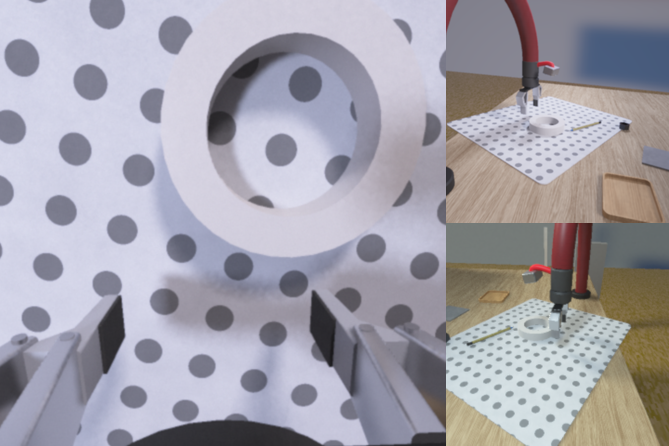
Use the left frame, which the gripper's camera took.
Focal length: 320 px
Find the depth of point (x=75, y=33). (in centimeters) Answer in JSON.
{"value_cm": 15.0}
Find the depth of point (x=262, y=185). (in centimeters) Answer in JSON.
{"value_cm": 16.6}
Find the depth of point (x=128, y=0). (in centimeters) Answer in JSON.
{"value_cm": 14.8}
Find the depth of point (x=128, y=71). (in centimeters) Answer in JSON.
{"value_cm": 15.4}
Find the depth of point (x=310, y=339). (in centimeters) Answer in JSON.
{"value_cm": 18.5}
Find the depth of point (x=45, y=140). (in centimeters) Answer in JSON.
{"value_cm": 16.0}
